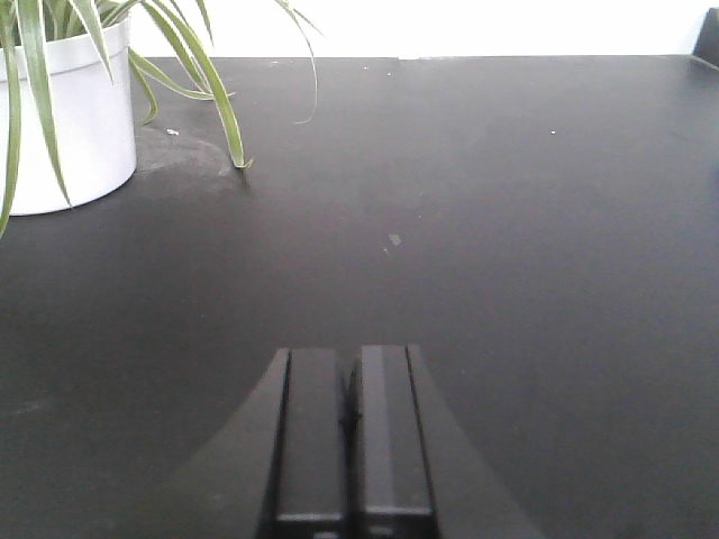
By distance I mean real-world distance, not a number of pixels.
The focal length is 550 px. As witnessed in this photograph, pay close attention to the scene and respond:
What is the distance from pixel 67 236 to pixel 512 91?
53.0 cm

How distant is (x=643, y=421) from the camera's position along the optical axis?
0.280 m

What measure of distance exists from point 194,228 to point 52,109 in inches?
5.25

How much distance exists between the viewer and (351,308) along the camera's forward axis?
349 millimetres

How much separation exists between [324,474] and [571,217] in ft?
1.332

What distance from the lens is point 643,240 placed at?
416 millimetres

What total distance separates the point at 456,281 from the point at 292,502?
0.305m

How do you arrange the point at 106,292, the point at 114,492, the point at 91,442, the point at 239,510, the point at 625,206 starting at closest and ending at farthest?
the point at 239,510, the point at 114,492, the point at 91,442, the point at 106,292, the point at 625,206

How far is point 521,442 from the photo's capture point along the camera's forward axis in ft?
0.880

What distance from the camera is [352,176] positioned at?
1.632 feet

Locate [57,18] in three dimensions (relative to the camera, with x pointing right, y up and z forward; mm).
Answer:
(-211, 164, 397)

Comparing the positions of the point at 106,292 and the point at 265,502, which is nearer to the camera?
the point at 265,502

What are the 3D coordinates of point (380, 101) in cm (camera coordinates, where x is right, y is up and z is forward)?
(3.5, 17.3, 65.8)

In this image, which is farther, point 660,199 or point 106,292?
point 660,199

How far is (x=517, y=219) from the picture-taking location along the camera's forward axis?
43.9 centimetres

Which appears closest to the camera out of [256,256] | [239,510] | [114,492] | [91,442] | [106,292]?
[239,510]

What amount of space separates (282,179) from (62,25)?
201 mm

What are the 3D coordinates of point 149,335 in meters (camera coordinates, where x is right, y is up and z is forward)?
(-0.118, -0.052, 0.326)

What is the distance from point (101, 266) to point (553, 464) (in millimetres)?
305

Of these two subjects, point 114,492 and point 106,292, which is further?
point 106,292

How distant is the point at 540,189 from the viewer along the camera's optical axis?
0.480 meters

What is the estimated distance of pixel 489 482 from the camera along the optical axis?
77 mm

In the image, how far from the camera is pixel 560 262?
1.288ft
